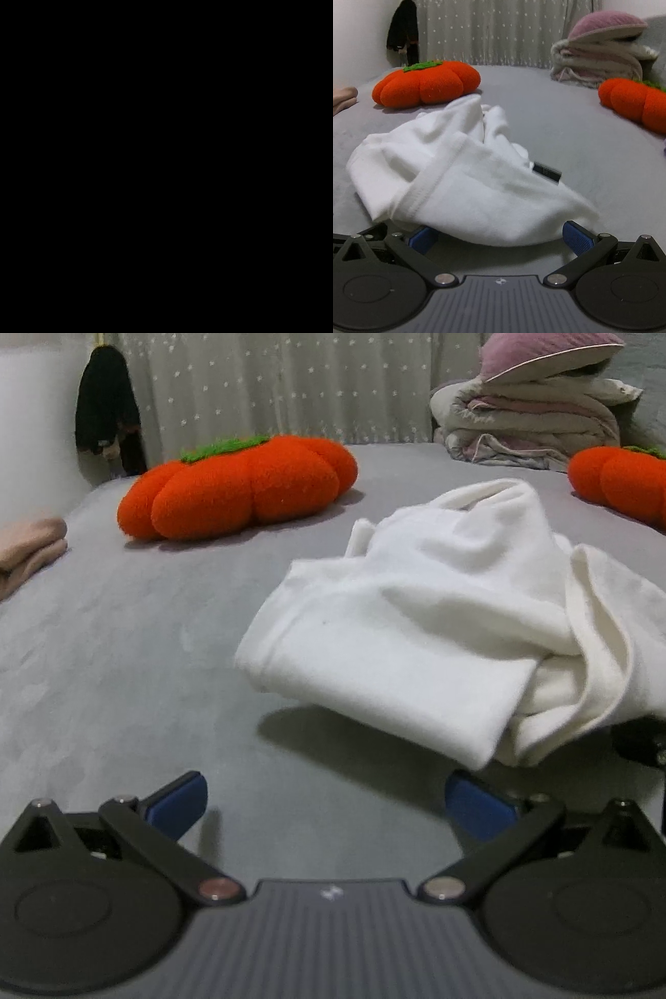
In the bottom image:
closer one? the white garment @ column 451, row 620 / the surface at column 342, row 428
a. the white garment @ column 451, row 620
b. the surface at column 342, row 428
a.
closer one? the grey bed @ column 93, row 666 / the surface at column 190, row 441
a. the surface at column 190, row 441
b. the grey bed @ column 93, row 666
b.
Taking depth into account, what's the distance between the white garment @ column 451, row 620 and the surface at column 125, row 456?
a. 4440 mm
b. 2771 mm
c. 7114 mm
b.
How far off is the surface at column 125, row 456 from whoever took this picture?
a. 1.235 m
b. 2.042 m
b.
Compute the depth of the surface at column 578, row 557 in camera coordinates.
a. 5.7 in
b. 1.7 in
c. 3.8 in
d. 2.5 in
a.
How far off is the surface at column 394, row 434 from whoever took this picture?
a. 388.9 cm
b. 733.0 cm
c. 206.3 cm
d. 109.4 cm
c.
